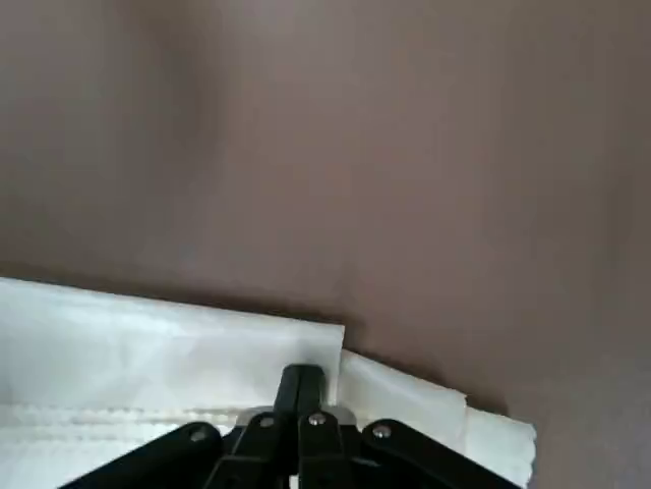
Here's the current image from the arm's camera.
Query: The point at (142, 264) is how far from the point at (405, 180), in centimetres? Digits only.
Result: 11.8
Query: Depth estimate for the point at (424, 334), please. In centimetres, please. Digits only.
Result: 15.5
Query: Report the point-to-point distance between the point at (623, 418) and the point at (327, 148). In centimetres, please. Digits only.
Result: 15.2
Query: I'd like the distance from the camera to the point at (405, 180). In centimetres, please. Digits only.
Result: 16.0
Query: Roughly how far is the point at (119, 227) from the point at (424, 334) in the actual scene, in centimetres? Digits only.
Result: 13.9
